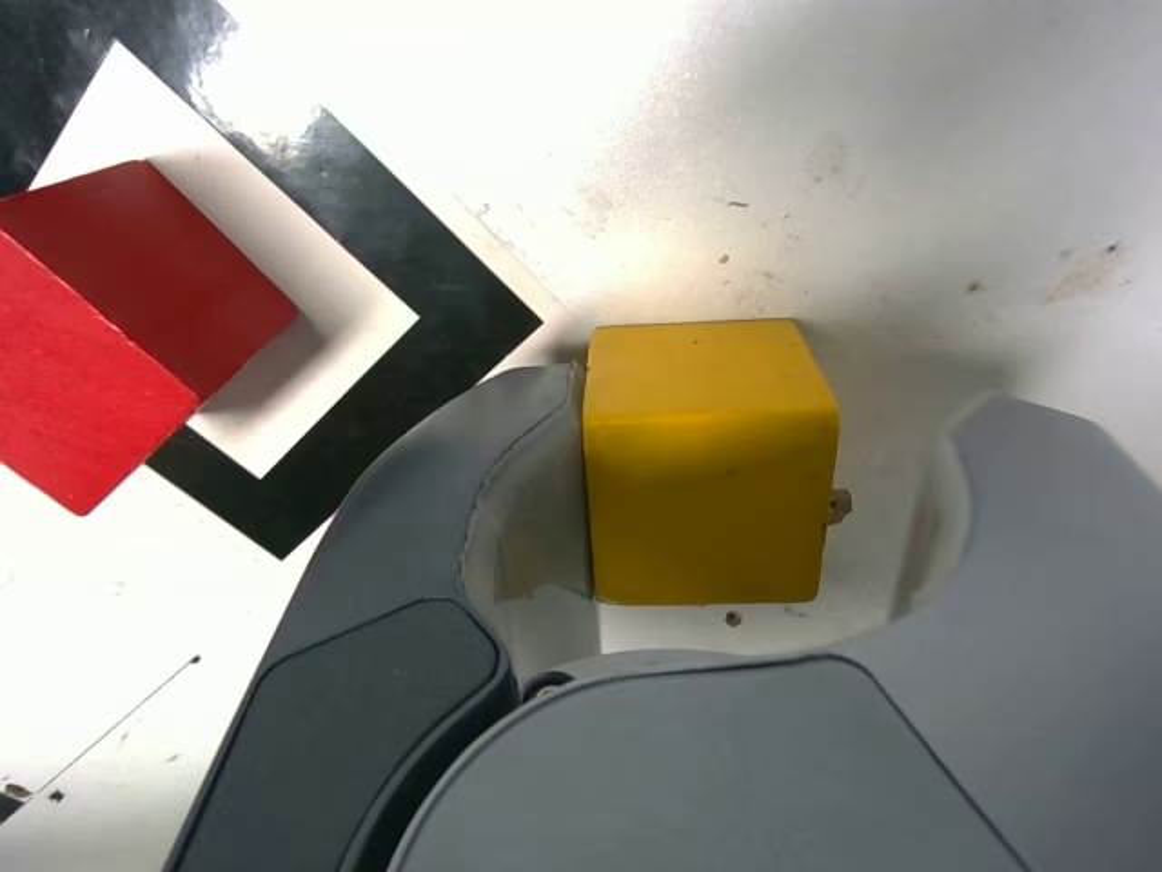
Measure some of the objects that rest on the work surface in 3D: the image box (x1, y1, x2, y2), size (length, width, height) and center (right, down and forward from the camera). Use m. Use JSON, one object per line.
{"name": "yellow cube", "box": [583, 320, 839, 605], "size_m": [0.037, 0.035, 0.046], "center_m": [0.021, 0.001, 0.131]}

